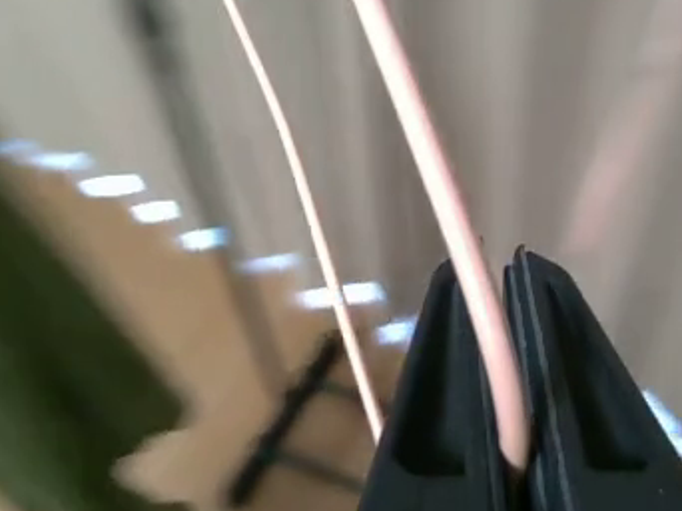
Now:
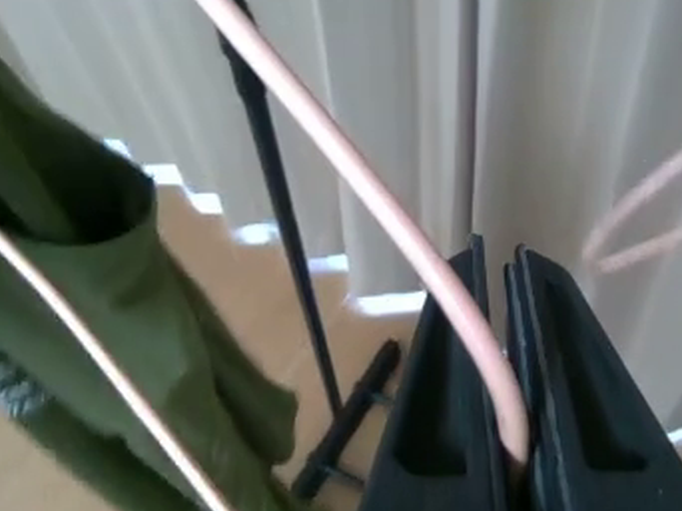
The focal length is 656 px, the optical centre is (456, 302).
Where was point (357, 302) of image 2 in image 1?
[300, 297]
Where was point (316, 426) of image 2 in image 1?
[252, 415]
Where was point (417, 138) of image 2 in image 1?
[337, 131]
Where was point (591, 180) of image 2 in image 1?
[494, 160]
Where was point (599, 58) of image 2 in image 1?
[485, 44]
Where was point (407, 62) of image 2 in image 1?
[320, 58]
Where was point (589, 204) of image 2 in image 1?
[496, 183]
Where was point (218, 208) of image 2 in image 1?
[162, 216]
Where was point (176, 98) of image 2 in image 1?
[114, 107]
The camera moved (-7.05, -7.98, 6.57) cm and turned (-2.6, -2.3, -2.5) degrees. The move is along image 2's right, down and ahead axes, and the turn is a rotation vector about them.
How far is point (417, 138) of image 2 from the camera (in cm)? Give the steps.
In image 1: (337, 131)
Lens distortion: small
With the camera's turn undone = (337, 131) rotated by (2.6, 2.3, 2.5) degrees = (371, 95)
Parallax in x = 371 - 417 = -46 px
Pixels from centre = 371 - 456 = -85 px
Depth = (focal length · move right - pixels from centre · move ahead) / parallax = (656 · (-7.05) - (-85) · 6.57) / (-46) = (-4624.8 - (-558.45)) / (-46) = -4066.35 / (-46) = 88.4 cm
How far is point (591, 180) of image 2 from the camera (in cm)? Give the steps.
In image 1: (494, 160)
Lens distortion: small
With the camera's turn undone = (494, 160) rotated by (2.6, 2.3, 2.5) degrees = (528, 130)
Parallax in x = 528 - 591 = -63 px
Pixels from centre = 528 - 456 = 72 px
Depth = (focal length · move right - pixels from centre · move ahead) / parallax = (656 · (-7.05) - 72 · 6.57) / (-63) = (-4624.8 - 473.04) / (-63) = -5097.84 / (-63) = 80.9 cm
